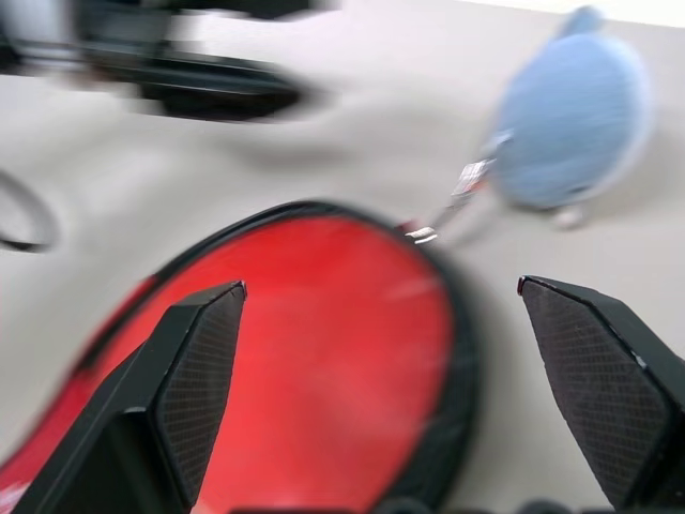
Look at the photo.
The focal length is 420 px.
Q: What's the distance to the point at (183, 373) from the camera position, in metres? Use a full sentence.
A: The point at (183, 373) has a depth from the camera of 0.07 metres.
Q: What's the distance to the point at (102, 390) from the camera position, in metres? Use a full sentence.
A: The point at (102, 390) has a depth from the camera of 0.06 metres.
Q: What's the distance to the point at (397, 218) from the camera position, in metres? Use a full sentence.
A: The point at (397, 218) has a depth from the camera of 0.24 metres.
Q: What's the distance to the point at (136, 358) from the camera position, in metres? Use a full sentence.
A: The point at (136, 358) has a depth from the camera of 0.07 metres.
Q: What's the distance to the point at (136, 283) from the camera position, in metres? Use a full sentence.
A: The point at (136, 283) has a depth from the camera of 0.25 metres.
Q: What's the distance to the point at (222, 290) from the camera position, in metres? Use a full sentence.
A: The point at (222, 290) has a depth from the camera of 0.09 metres.
